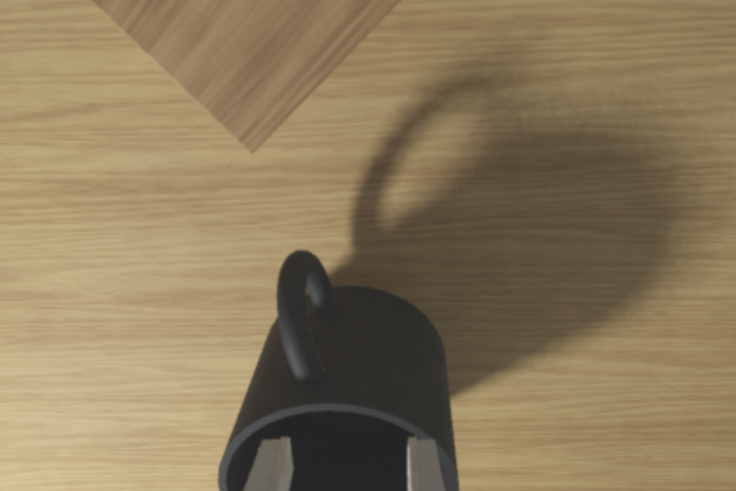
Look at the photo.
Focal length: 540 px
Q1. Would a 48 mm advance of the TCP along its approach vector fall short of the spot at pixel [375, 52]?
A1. Yes.

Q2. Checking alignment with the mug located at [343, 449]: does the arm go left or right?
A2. Left.

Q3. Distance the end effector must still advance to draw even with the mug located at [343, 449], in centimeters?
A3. Roughly 10.2 cm.

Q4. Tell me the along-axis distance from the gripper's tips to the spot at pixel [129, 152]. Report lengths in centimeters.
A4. Roughly 11.4 cm.

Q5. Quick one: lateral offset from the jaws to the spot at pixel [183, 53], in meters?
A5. Left 0.038 m.

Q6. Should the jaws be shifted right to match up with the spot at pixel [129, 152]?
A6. No.

